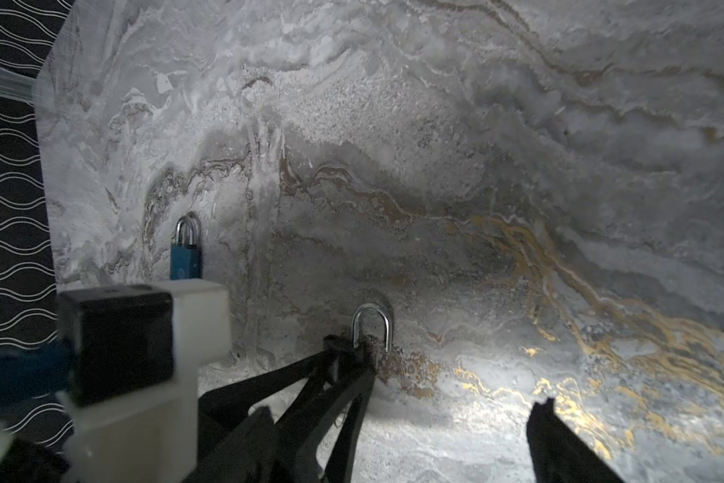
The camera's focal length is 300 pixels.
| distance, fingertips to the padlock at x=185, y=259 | 12 in |
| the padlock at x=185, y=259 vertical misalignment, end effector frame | down 2 in |
